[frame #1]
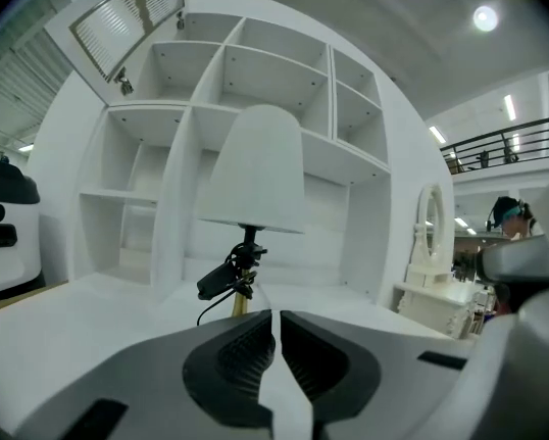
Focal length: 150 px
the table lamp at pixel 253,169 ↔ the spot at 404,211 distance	1.142 m
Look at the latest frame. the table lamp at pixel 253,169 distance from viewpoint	0.157 m
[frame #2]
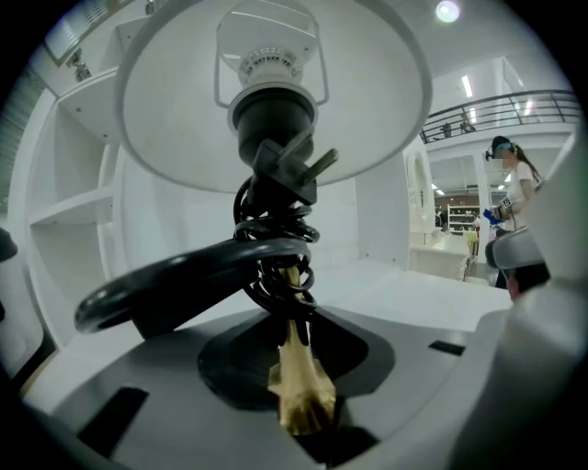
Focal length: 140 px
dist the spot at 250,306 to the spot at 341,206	0.506 m
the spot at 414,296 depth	0.275 m
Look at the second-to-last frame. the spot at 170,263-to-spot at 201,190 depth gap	0.175 m
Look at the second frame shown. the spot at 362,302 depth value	0.300 m
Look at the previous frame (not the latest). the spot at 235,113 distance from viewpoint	0.354 m
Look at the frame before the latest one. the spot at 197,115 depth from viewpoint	0.360 m
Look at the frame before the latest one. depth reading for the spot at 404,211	0.859 m
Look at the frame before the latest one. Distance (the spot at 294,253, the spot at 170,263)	0.457 m
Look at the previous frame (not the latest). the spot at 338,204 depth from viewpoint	0.711 m
